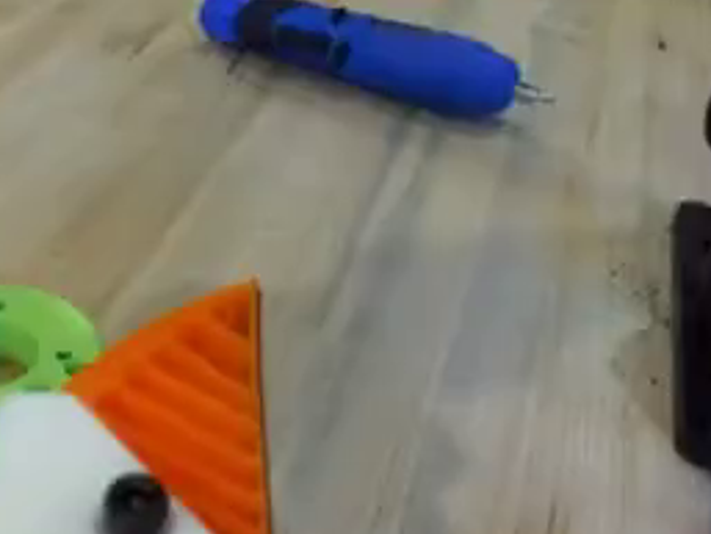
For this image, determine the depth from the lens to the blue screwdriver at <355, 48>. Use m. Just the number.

0.611

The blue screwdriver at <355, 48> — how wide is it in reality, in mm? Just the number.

43

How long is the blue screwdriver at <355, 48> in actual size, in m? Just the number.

0.208

